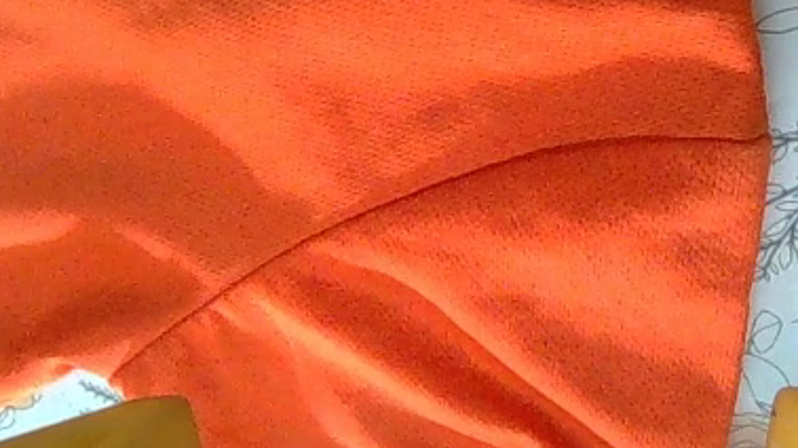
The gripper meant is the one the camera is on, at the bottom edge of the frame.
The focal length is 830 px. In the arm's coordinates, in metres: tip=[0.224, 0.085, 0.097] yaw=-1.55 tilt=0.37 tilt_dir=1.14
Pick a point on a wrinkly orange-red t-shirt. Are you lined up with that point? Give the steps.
Wrinkly orange-red t-shirt: pixel (273, 34)
Going straight down, the gripper lands at: (610, 187)
Offset right in the image: about -0.076 m
Offset up in the image: about 0.028 m
Image right, in the arm's axes = (cos(yaw), sin(yaw)) = (cos(-1.55), sin(-1.55)) = (0.021, -1.000)
Image up, in the arm's axes = (-sin(yaw), cos(yaw)) = (1.000, 0.021)
Move = offset right * image right + offset up * image up = -0.076 * (0.021, -1.000) + 0.028 * (1.000, 0.021) = (0.026, 0.077) m
Target = tip + move = (0.224, 0.085) + (0.026, 0.077) = (0.250, 0.162) m
Distance to move = sqrt(0.026^2 + 0.077^2) = 0.081 m
Lined up (within 0.02 m)? 0.081 >= 0.02, so no
